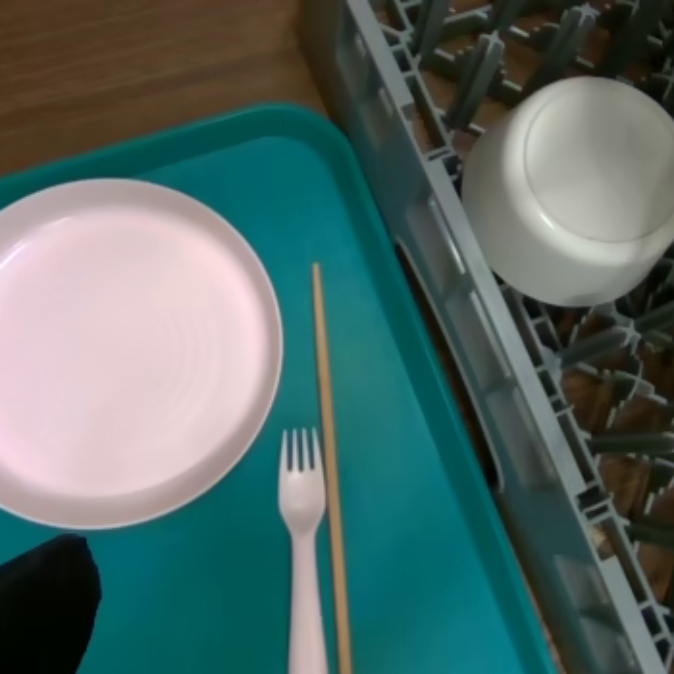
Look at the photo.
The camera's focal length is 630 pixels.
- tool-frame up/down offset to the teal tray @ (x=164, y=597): Down 7.5 inches.
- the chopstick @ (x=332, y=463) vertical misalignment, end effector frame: Down 5.4 inches.
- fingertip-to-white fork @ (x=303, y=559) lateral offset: Left 1.9 inches.
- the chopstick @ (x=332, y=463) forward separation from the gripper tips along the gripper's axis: 8.3 inches.
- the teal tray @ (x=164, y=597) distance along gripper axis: 6.5 inches.
